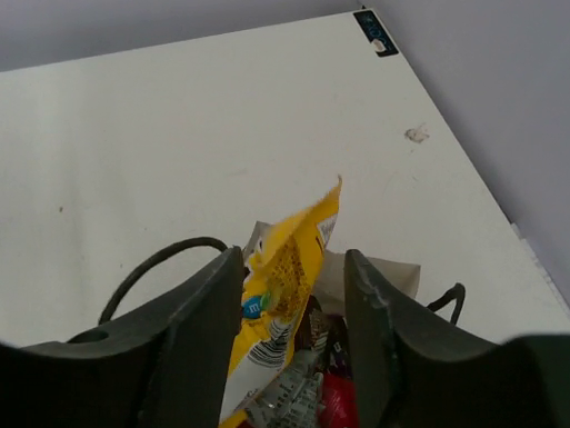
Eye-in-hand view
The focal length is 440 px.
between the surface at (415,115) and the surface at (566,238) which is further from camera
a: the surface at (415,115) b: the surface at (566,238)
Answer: a
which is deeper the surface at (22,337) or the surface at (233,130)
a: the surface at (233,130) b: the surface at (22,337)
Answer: a
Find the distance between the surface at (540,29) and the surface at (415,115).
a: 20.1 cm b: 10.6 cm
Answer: a
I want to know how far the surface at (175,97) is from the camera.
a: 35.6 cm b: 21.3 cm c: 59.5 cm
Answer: c
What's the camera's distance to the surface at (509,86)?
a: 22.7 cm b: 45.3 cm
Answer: b
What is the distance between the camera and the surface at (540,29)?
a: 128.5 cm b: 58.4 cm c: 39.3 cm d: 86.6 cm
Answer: c
